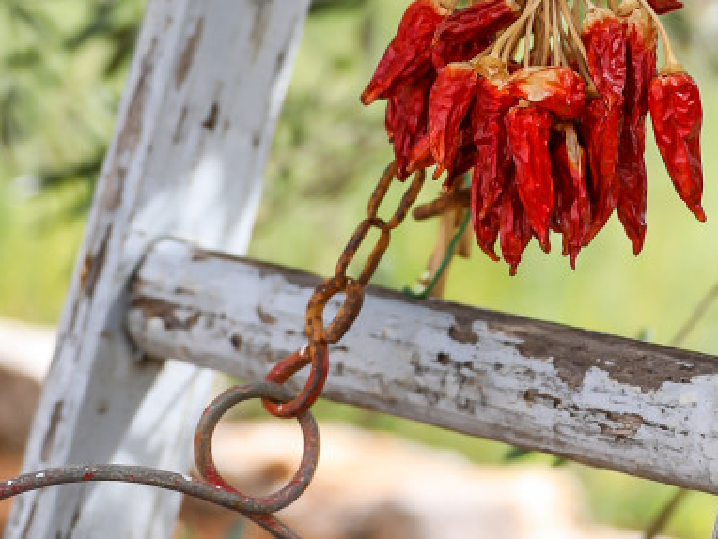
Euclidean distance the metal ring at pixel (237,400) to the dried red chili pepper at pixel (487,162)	0.14 meters
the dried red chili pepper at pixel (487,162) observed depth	1.04 meters
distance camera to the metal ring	1.11 meters
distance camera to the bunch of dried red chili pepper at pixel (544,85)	1.03 meters
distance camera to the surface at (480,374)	1.10 meters
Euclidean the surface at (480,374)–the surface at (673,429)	0.09 meters
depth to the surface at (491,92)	1.04 meters
